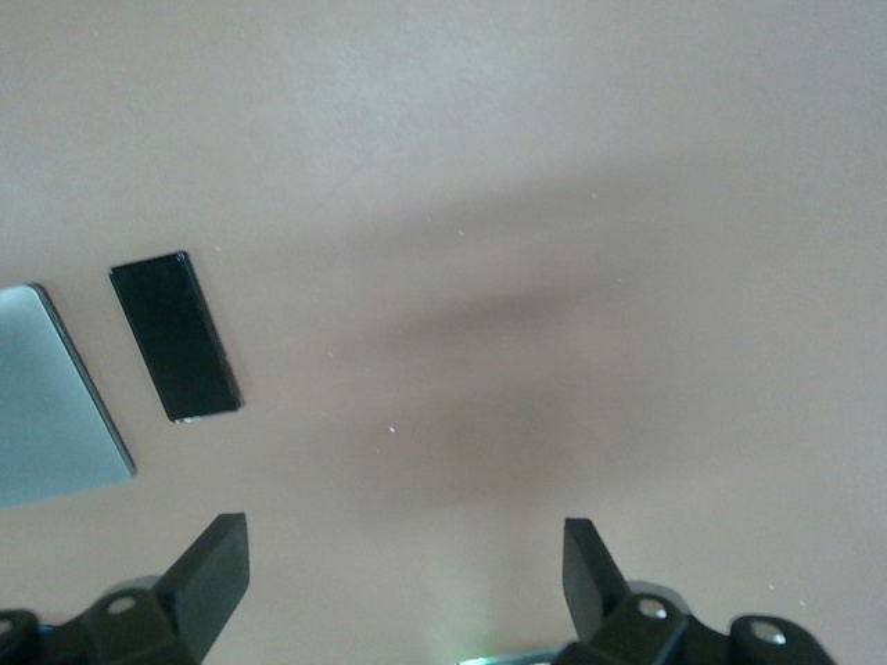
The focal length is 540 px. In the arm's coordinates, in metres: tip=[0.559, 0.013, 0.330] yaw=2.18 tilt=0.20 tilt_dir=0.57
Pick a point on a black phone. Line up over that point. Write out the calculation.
Black phone: pixel (158, 290)
Spot straight below the gripper: (433, 284)
Error right in the picture ≈ -0.249 m
Error up in the picture ≈ -0.003 m
Picture right, in the arm's axes = (cos(yaw), sin(yaw)) = (cos(2.18), sin(2.18)) = (-0.572, 0.820)
Picture up, in the arm's axes = (-sin(yaw), cos(yaw)) = (-0.820, -0.572)
Move = error right × picture right + error up × picture up = -0.249 × (-0.572, 0.820) + (-0.003) × (-0.820, -0.572) = (0.145, -0.202) m
New position = tip + move = (0.559, 0.013) + (0.145, -0.202) = (0.704, -0.189) m
Distance to move = √(0.145² + (-0.202)²) = 0.249 m
Already lined up (within 0.02 m)? 0.249 ≥ 0.02, so no
